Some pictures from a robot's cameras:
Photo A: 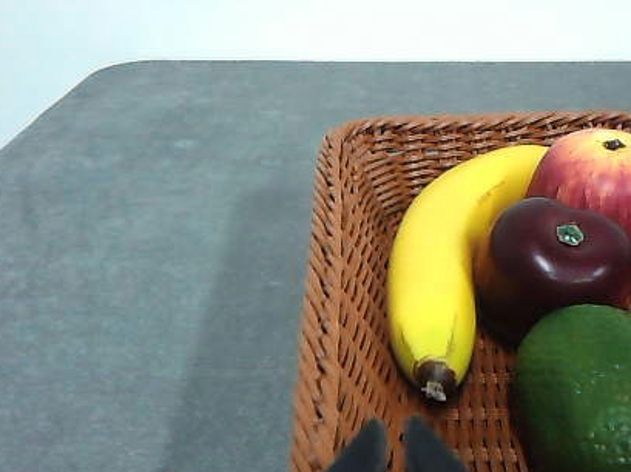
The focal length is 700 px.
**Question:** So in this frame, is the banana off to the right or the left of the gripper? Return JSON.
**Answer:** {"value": "right"}

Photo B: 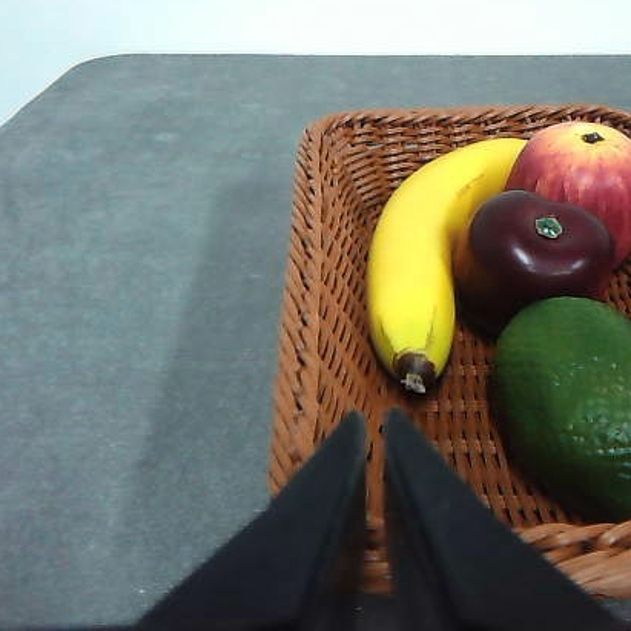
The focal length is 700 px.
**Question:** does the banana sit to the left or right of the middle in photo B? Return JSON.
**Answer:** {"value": "right"}

